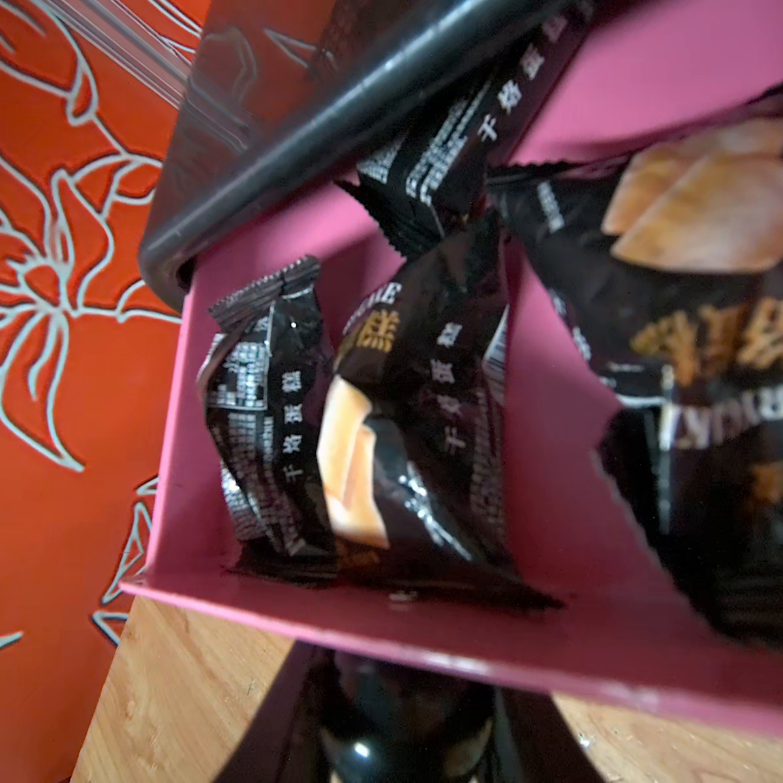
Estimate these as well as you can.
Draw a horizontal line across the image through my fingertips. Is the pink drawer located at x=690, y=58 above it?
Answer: Yes.
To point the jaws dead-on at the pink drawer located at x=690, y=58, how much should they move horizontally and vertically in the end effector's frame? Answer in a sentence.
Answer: Move 6.1 centimetres to the right and 10.4 centimetres up.
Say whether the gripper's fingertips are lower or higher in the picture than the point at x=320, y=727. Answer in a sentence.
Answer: The gripper's fingertips are higher in the picture.
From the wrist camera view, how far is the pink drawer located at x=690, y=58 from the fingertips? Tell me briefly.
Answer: 13.2 centimetres.
